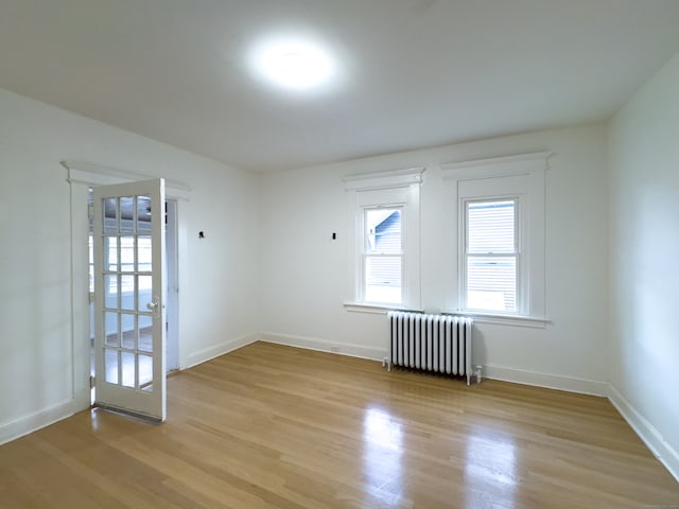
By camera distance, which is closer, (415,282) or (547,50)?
(547,50)

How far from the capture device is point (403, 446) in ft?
7.62

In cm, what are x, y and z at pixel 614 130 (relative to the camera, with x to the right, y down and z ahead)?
(258, -116, 291)

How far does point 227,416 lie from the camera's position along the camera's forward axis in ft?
9.10

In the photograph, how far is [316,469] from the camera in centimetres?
209

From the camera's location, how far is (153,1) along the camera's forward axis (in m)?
1.55

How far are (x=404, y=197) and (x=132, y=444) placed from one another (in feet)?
11.9

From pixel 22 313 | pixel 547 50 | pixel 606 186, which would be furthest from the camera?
pixel 606 186

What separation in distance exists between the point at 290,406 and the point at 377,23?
3067 mm

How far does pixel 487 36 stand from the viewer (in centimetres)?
182

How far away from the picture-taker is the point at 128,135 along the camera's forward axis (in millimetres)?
3279

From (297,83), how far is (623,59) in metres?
2.21

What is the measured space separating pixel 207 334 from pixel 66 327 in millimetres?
1644

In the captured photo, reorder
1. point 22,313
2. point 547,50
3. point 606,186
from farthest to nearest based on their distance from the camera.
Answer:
point 606,186
point 22,313
point 547,50

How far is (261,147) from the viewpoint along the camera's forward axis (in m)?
3.78

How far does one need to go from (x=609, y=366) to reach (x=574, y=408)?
624 millimetres

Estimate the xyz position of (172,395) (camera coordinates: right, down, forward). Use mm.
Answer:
(-1712, 1440, 3180)

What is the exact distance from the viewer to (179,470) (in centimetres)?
208

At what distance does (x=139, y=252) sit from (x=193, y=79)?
1574 millimetres

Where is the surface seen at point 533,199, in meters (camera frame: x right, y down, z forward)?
(2.09, -0.59, 3.34)

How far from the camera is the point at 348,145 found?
3.74 m

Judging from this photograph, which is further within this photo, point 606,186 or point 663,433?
point 606,186

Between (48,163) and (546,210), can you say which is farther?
(546,210)
